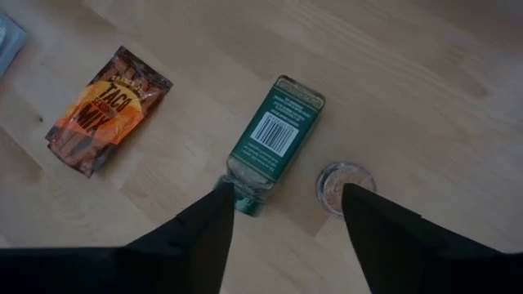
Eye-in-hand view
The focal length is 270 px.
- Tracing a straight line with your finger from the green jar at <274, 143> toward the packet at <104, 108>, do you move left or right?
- Left.
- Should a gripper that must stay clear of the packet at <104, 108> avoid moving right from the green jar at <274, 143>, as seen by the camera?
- No.
